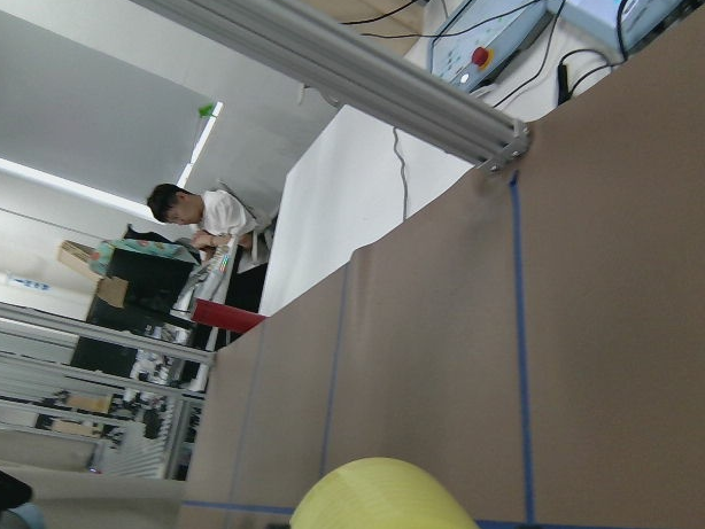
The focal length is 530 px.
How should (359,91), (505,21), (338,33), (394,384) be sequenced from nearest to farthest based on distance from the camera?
(338,33) < (359,91) < (394,384) < (505,21)

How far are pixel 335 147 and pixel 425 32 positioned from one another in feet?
1.487

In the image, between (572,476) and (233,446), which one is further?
(233,446)

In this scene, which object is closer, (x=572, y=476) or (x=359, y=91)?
(x=572, y=476)

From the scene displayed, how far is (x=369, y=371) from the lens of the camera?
0.747 meters

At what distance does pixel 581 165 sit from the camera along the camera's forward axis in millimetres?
506

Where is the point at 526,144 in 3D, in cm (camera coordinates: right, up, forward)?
(18.8, 13.1, 57.2)

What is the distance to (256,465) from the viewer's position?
1.020 meters

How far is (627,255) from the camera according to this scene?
0.432 metres

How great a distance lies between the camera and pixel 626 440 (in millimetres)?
387

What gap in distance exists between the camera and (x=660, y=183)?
1.390ft

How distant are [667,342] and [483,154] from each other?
0.943ft

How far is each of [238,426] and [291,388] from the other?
285mm

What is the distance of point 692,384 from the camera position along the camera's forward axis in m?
0.357

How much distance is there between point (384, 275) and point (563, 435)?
0.400m

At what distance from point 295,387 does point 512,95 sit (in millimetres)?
617

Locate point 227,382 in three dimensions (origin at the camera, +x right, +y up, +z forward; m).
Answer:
(-0.320, -0.304, 1.369)

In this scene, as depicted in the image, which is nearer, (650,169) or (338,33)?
(650,169)

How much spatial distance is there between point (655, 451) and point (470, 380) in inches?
8.23

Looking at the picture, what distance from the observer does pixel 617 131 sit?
1.569 feet

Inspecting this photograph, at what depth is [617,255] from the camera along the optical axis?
44.1 centimetres

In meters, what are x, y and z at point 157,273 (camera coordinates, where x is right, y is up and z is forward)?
(-0.824, -0.039, 2.259)

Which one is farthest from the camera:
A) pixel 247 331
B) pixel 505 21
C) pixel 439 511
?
pixel 247 331
